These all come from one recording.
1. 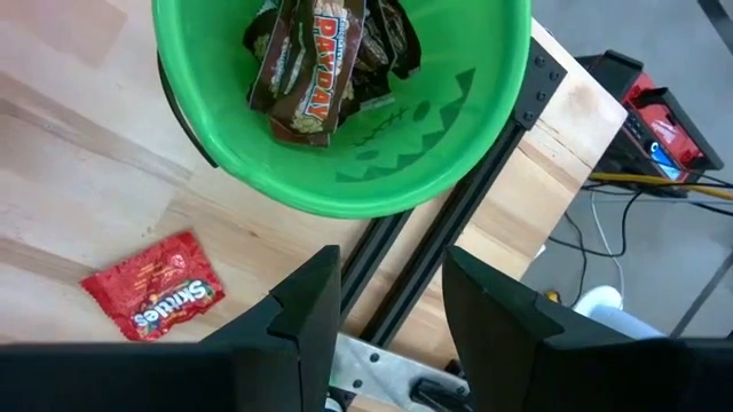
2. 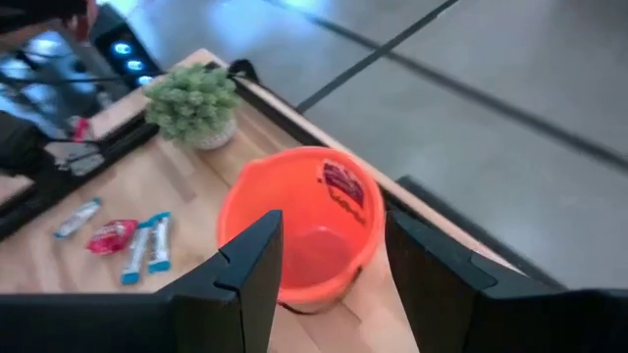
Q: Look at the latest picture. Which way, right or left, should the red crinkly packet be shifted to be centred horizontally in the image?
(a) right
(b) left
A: (a)
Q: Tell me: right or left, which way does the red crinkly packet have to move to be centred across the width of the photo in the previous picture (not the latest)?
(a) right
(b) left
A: (a)
